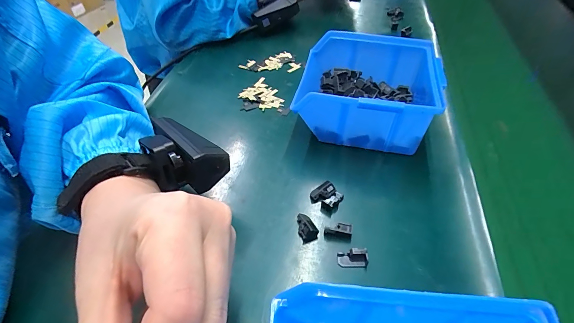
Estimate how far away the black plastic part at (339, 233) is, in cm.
23.0
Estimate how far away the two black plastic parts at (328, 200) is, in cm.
25.1
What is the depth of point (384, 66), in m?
0.270
